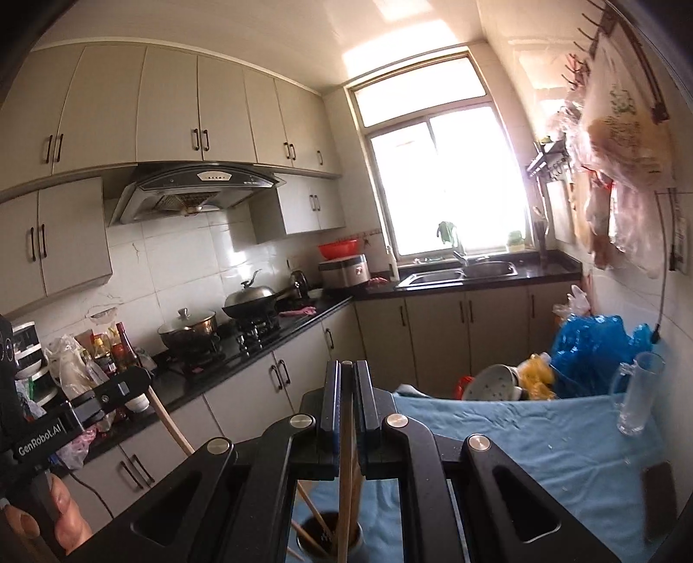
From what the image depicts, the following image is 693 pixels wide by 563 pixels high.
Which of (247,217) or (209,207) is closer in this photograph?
(209,207)

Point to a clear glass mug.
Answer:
(639, 392)

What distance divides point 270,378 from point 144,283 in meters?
0.826

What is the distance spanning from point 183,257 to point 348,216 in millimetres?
1379

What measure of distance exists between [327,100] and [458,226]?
1614 millimetres

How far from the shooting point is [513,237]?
1601 mm

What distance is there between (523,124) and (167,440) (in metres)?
2.596

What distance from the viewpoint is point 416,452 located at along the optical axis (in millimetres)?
65

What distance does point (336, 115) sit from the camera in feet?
6.358

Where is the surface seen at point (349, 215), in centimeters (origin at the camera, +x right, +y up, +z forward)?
(7.0, 71.2, 217.7)

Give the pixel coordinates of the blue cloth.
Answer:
(542, 438)

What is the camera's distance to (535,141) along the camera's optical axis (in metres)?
1.203

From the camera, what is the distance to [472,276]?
4.774 ft

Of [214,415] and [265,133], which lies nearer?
[214,415]

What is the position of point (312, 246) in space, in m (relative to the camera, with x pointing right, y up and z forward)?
(-0.254, 0.455, 2.267)

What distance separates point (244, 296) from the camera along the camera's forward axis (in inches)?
51.20

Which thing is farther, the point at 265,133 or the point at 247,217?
the point at 247,217

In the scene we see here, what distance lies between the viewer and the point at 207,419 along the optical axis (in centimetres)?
82.7

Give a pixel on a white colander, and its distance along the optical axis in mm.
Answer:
(492,383), 826 mm

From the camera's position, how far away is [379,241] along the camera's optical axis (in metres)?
2.112
